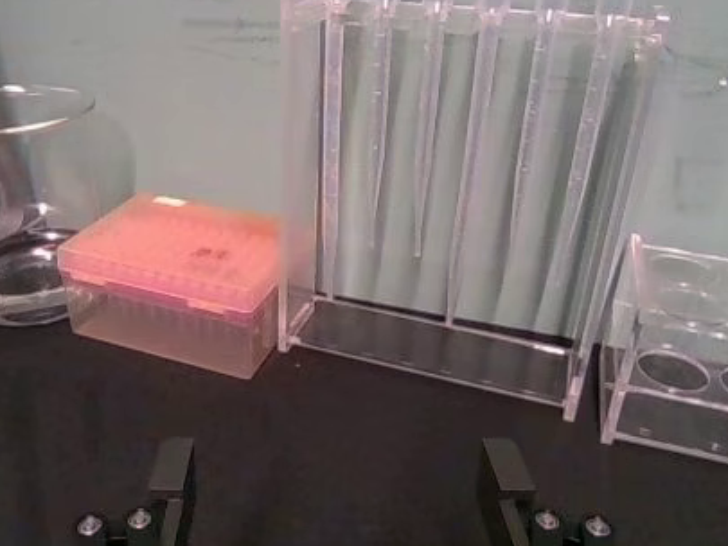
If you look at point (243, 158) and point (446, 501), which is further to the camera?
point (243, 158)

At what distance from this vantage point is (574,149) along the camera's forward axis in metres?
0.355

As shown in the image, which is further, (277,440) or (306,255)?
(306,255)

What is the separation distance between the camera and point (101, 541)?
132 millimetres

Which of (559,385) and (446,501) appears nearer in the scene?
(446,501)

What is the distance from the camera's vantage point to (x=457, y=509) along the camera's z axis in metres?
0.299

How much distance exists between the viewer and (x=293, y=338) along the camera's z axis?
38.8 centimetres

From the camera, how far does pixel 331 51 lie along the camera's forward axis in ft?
1.169

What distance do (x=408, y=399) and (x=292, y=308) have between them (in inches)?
3.16

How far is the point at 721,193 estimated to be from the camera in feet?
1.162

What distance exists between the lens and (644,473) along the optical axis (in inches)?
12.67

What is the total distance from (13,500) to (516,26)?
299 millimetres

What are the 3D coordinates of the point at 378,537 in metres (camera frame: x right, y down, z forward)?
(0.005, 0.104, 0.284)

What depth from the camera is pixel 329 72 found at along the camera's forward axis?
1.189ft

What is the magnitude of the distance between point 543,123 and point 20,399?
28.9 centimetres

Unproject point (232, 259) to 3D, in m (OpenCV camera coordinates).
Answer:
(-0.069, -0.007, 0.366)

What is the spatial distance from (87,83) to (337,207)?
174 millimetres

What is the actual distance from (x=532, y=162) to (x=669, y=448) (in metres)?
0.147

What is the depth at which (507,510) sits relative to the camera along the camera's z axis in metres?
0.150

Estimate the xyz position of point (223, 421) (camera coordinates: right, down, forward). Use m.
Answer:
(-0.066, 0.070, 0.333)

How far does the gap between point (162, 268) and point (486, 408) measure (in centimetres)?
17.5
